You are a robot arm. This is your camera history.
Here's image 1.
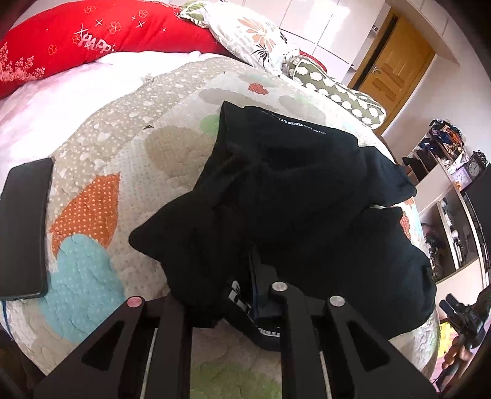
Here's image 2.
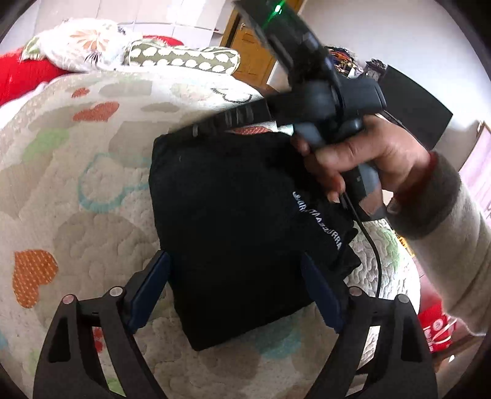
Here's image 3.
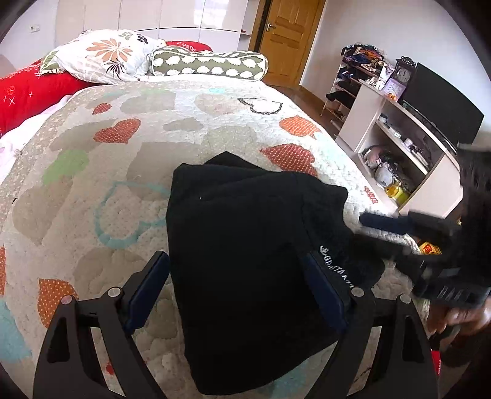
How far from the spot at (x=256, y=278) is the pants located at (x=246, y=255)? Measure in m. 0.017 meters
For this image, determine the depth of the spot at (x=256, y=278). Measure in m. 0.114 meters
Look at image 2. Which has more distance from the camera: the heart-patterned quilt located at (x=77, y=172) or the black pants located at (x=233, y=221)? the heart-patterned quilt
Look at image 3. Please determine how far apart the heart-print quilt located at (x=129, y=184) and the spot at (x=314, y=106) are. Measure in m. 2.671 meters
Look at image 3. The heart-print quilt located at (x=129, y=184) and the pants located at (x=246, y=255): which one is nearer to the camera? the pants
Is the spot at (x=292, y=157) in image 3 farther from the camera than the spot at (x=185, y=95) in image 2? no
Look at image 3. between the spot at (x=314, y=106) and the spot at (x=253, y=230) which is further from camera the spot at (x=314, y=106)
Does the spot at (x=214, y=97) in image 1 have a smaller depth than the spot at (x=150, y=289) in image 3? no
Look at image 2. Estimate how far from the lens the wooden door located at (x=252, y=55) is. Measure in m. 2.236 meters
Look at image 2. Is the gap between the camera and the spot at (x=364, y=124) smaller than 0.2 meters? yes
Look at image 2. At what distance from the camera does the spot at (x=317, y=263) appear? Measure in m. 0.094 meters
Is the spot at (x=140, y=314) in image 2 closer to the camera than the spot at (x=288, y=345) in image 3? yes
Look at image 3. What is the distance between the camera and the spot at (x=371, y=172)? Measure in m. 1.176 meters
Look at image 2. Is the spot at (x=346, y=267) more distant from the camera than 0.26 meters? no
